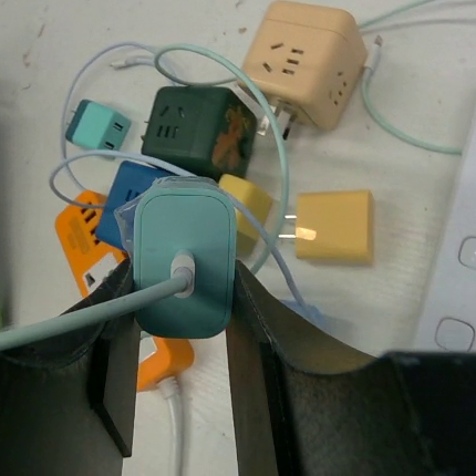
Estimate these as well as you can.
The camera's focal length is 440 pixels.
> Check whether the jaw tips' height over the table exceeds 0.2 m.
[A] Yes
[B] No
[B] No
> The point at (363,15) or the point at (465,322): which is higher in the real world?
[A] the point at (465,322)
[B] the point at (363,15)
[A] the point at (465,322)
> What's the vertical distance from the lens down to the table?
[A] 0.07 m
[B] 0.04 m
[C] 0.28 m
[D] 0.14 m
[C] 0.28 m
